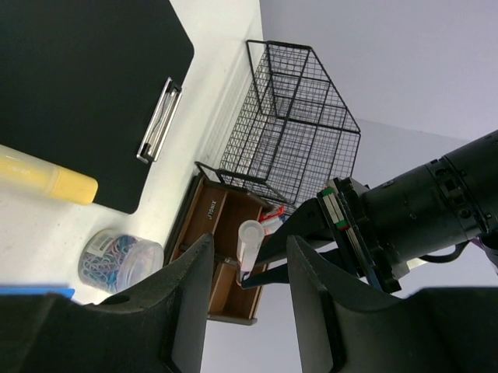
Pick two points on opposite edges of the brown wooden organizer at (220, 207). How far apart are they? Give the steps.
Actual size ≈ 18.3 cm
Opposite edges: (208, 315), (231, 186)
Apparent size = √((231 − 208)² + (315 − 186)²) = 131 px
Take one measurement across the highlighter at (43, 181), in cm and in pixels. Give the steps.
Actual size ≈ 2.2 cm
Opposite edges: (39, 194), (50, 163)
Apparent size = √((50 − 39)² + (194 − 163)²) = 33 px
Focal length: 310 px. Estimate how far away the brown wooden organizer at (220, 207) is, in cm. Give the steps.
Depth = focal length × actual size ÷ apparent size = 310 × 18.3 ÷ 131 = 43.3 cm
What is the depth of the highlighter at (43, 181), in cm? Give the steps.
Depth = focal length × actual size ÷ apparent size = 310 × 2.2 ÷ 33 = 20.7 cm
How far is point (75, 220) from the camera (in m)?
0.265
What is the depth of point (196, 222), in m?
0.450
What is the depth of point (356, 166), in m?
0.737
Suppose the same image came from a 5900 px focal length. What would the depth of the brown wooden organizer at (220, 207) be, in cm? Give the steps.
Depth = focal length × actual size ÷ apparent size = 5900 × 18.3 ÷ 131 = 824.2 cm
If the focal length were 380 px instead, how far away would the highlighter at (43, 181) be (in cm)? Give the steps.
Depth = focal length × actual size ÷ apparent size = 380 × 2.2 ÷ 33 = 25.3 cm
